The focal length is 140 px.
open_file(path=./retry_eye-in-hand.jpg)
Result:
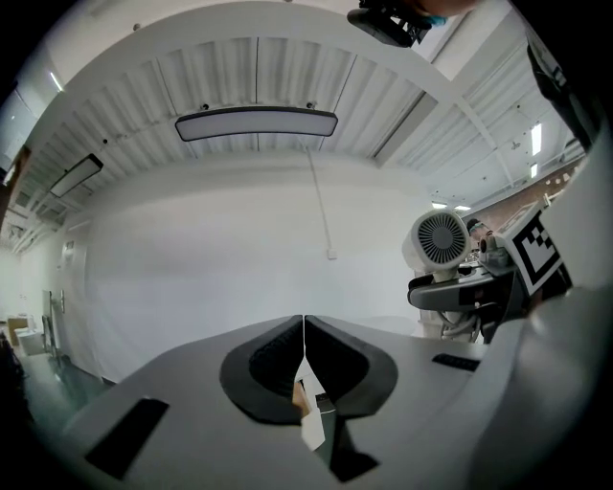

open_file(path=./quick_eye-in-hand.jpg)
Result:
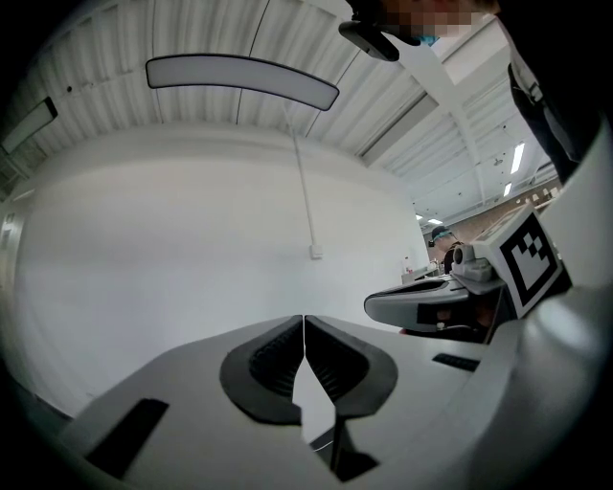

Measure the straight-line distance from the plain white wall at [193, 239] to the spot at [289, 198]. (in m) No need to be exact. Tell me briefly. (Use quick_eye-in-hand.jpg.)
Estimated: 0.7 metres.
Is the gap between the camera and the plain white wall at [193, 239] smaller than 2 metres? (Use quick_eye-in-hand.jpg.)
Yep
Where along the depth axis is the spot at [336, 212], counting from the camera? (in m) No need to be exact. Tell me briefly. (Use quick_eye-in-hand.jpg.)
Close to 1.2 metres.
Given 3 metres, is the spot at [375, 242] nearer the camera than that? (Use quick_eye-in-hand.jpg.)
Yep
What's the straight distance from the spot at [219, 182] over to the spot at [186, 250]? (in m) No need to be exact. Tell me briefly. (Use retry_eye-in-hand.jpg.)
Best guess: 0.8 metres.
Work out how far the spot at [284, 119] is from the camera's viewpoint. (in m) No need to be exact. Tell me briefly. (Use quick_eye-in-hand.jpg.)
1.2 metres from the camera.
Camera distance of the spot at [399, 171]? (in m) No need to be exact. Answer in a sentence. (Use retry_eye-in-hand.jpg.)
I'd say 2.0 metres.
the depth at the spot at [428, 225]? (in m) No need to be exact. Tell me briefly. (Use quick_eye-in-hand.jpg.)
Approximately 4.4 metres.
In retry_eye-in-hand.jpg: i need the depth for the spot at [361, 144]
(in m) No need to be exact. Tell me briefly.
Depth: 1.7 metres.
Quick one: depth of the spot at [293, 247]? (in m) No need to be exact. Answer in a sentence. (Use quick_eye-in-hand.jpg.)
The depth is 1.0 metres.
